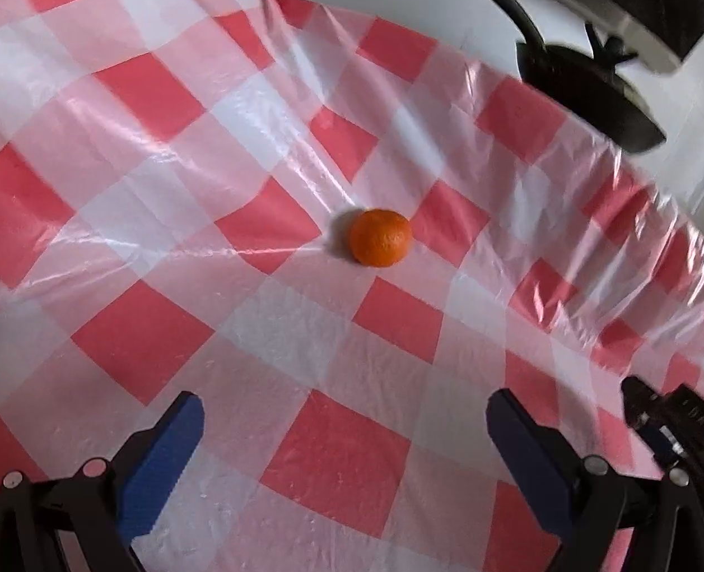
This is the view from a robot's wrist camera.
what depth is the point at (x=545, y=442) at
Depth: 73 millimetres.
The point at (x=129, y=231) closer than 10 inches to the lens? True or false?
True
